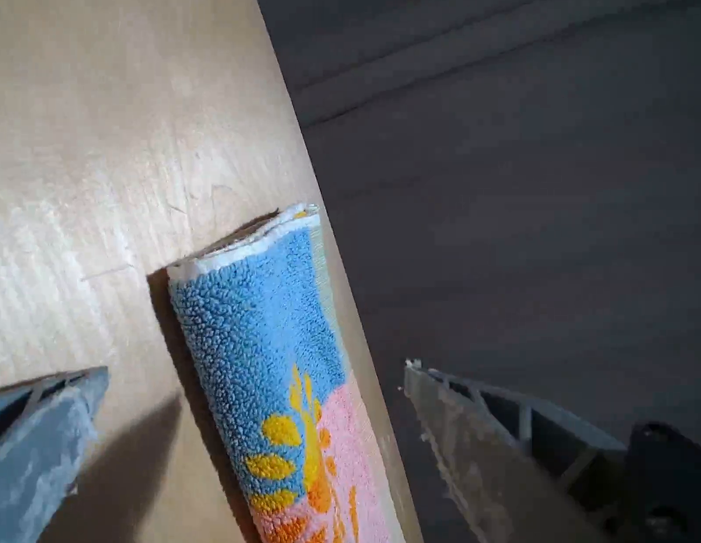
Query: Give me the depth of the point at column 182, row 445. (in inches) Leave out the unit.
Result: 6.1
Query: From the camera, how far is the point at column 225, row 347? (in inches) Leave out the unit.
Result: 6.2
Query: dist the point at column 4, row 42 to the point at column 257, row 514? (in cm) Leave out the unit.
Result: 20.5
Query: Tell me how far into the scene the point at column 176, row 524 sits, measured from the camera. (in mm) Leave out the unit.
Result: 142
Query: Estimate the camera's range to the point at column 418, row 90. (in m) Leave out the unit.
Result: 0.863
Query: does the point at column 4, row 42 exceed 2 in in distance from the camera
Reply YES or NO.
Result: YES
